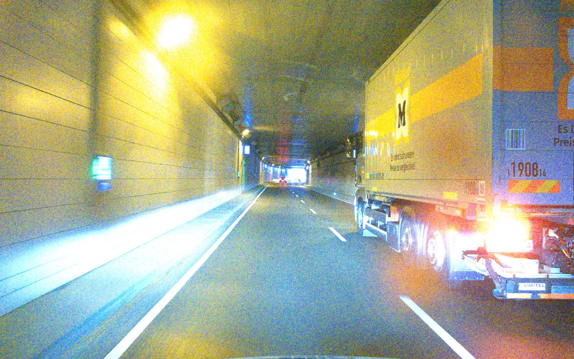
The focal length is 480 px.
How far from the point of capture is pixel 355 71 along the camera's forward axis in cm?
1485

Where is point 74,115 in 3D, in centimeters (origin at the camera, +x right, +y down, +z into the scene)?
(-266, -72, 592)

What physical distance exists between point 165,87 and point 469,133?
7.01 meters

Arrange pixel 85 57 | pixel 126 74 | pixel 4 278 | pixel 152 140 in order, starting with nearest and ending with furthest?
pixel 4 278, pixel 85 57, pixel 126 74, pixel 152 140

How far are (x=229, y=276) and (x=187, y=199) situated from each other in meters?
6.49

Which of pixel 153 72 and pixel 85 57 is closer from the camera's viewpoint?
pixel 85 57

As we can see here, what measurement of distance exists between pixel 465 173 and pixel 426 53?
2353mm

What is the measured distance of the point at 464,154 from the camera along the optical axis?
19.9 ft

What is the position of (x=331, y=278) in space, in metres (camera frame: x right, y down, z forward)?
(0.63, 1.53, 7.60)

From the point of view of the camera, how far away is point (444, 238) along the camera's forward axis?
7100 millimetres

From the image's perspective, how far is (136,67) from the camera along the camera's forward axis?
8458 mm

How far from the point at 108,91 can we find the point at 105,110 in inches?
12.8

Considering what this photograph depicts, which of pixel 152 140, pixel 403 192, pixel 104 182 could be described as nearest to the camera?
pixel 104 182

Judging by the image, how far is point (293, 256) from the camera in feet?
31.6

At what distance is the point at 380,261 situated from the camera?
9.14 metres

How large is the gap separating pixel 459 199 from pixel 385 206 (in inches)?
203

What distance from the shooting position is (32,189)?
16.1 ft

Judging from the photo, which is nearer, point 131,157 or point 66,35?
point 66,35

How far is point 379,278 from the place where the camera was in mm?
7585

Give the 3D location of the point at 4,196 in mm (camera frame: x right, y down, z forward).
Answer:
(-2665, 174, 4484)

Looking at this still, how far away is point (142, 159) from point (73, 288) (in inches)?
139

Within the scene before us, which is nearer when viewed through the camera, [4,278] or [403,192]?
[4,278]

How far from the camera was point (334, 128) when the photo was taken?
31938mm
